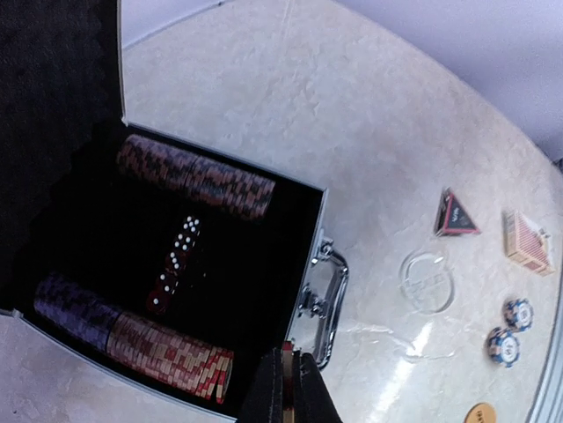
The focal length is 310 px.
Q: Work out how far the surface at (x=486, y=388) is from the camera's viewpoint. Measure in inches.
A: 9.6 inches.
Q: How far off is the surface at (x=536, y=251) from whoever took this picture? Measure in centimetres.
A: 31.1 centimetres.
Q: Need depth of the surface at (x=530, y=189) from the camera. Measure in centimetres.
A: 39.4 centimetres.
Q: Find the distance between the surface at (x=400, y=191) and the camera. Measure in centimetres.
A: 33.0 centimetres.
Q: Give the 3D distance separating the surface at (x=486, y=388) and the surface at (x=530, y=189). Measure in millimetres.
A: 329 millimetres.
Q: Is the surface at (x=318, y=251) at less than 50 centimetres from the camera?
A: Yes.
